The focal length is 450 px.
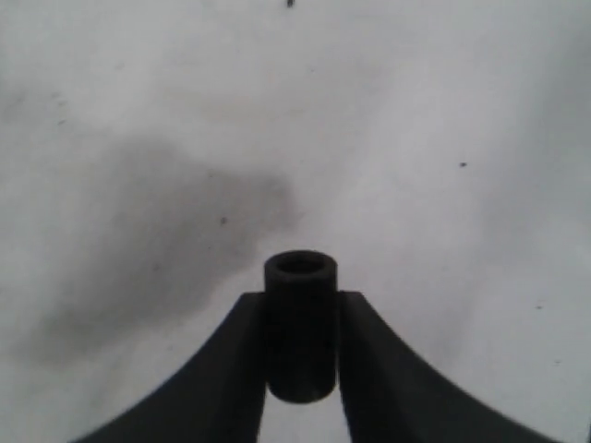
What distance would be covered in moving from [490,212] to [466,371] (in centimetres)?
7.5

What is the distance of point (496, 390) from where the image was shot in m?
0.220

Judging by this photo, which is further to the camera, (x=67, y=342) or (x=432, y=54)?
(x=432, y=54)

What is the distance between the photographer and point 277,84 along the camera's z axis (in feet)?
0.588

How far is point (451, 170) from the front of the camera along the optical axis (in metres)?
0.209

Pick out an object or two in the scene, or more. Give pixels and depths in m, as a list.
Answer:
- sleeve (300, 355): 0.110 m

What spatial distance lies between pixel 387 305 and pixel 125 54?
0.470ft

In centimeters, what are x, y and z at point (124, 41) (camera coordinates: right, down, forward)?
(-6.0, -5.6, 16.0)

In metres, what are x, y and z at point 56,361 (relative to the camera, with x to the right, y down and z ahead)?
(-0.080, 0.053, 0.153)

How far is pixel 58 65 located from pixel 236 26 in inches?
2.50

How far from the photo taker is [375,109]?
0.194 metres

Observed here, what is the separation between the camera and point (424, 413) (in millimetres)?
66

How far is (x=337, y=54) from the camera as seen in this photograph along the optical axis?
0.188m

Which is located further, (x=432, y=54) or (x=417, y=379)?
(x=432, y=54)

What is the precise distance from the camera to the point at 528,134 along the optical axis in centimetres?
22.4

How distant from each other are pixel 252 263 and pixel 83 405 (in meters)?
0.074

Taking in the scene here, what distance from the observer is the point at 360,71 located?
19.1cm

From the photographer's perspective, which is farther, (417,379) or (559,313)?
(559,313)
